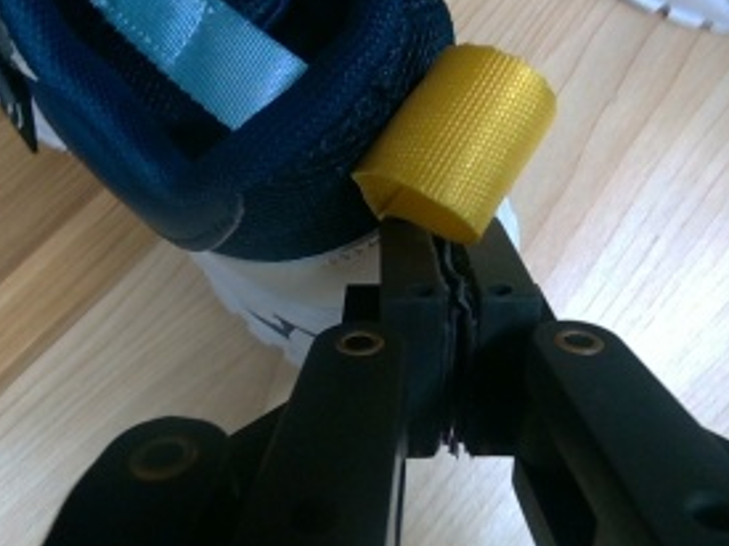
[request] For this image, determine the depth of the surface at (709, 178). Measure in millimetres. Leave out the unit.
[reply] 182
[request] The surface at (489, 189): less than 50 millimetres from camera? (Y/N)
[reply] N.
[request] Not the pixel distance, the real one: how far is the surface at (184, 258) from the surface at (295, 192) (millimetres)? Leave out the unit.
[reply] 88
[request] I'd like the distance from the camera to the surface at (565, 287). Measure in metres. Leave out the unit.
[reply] 0.177
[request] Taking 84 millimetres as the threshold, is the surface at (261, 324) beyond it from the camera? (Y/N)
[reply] Y.
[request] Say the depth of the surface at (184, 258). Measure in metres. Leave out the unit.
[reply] 0.181
